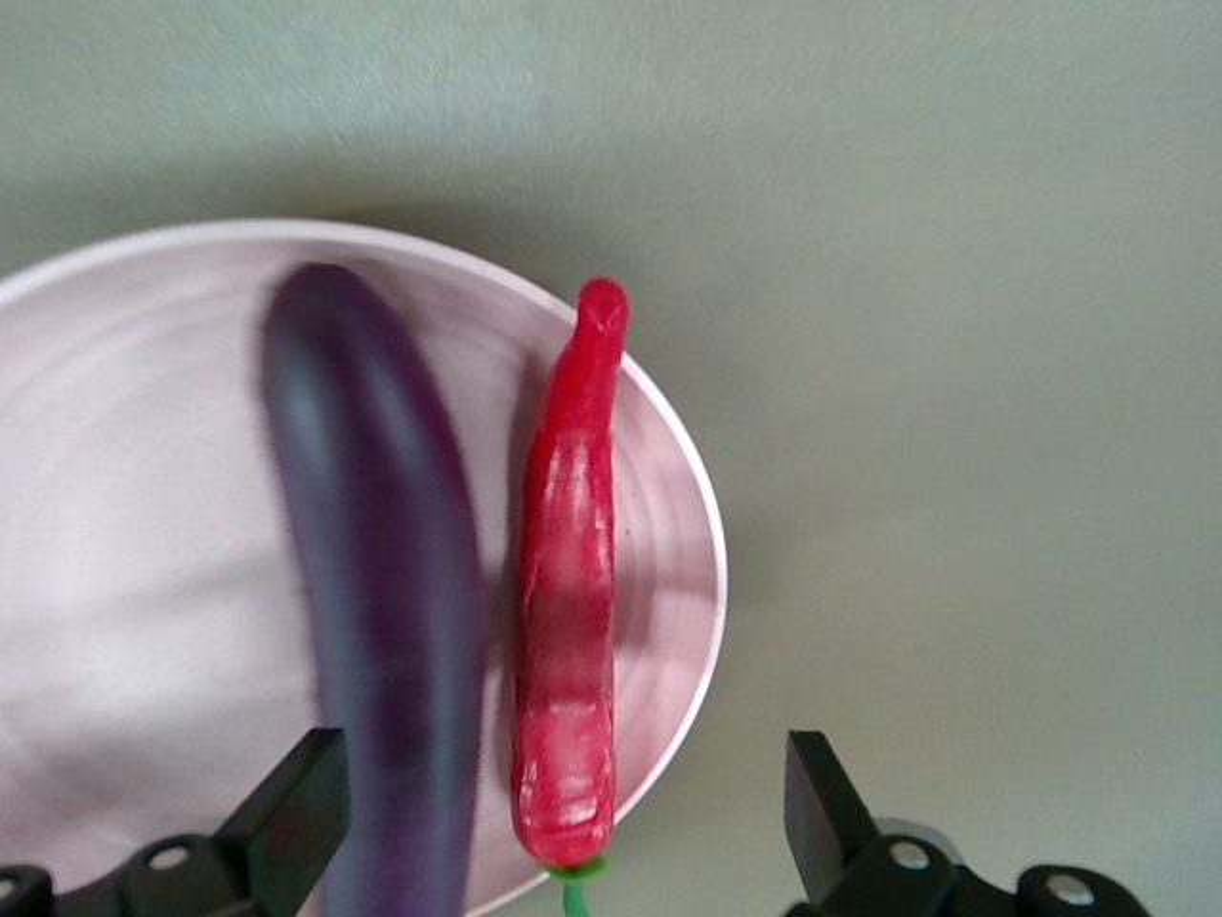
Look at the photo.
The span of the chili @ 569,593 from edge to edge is 0.9 inches.
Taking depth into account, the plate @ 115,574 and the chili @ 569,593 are 4.2 inches apart.
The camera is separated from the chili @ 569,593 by 7.0 inches.
